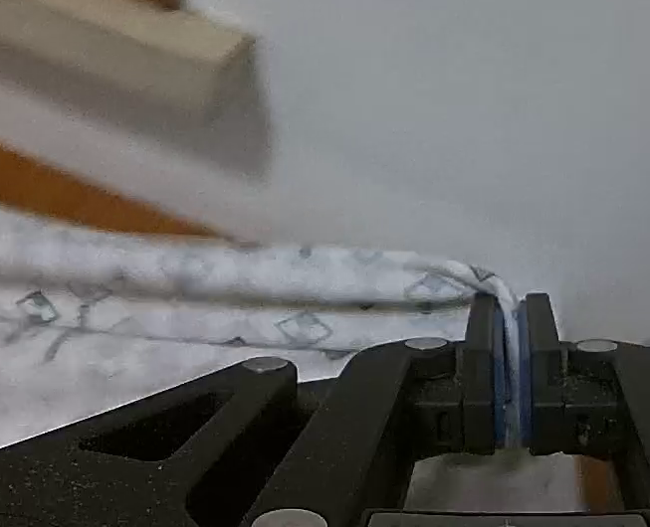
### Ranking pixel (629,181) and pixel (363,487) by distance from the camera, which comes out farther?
Pixel (629,181).

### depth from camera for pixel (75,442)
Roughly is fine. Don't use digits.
Eight centimetres.

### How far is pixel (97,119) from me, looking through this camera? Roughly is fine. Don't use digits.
Thirty-six centimetres.

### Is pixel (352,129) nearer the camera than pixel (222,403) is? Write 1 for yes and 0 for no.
0

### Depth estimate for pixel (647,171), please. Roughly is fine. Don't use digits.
Thirty-one centimetres.

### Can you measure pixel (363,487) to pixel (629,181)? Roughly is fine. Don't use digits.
Twenty-nine centimetres.

